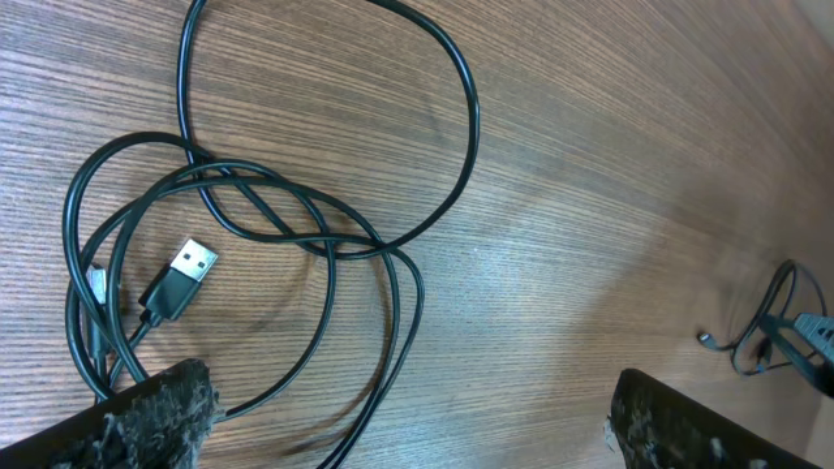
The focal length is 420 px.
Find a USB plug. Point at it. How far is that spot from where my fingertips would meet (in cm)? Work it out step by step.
Where the fingertips would meet: pixel (413, 385), depth ≈ 9.5 cm
USB plug: pixel (172, 291), depth ≈ 15.6 cm
Forward = object depth - fingertip depth = 15.6 - 9.5 = 6.1 cm
Right of the fingertips ≈ -9.0 cm
Down from the fingertips ≈ -1.3 cm
Straight-line distance = √(forward² + right² + down²) = √(6.1² + (-9.0)² + (-1.3)²) = 10.9 cm
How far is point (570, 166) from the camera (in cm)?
27.1
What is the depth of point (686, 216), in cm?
36.3
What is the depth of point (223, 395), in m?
0.181
